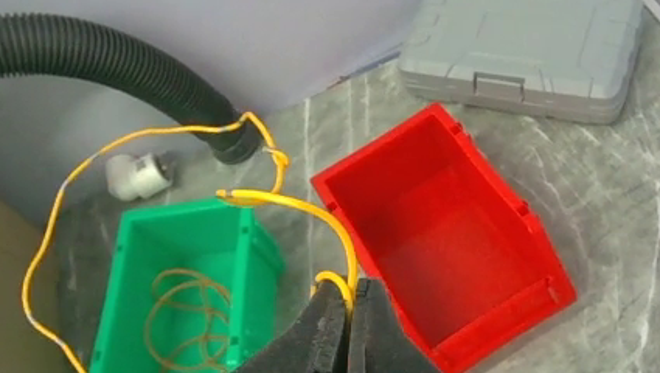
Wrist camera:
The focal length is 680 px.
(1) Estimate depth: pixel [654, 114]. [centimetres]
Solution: about 55.2 centimetres
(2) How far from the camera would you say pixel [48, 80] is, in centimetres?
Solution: about 60.0 centimetres
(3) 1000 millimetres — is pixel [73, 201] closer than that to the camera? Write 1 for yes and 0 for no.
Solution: 1
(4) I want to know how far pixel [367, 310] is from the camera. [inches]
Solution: about 4.6 inches
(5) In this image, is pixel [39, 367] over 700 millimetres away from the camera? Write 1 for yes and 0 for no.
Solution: 0
